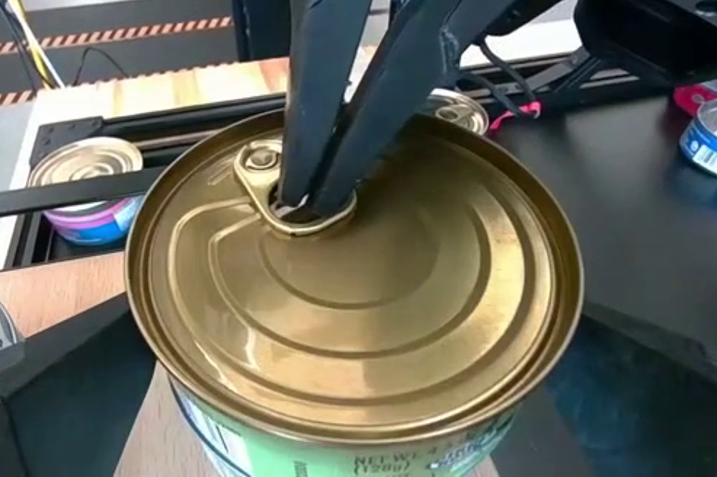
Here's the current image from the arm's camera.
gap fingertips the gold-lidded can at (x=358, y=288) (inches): 0.6
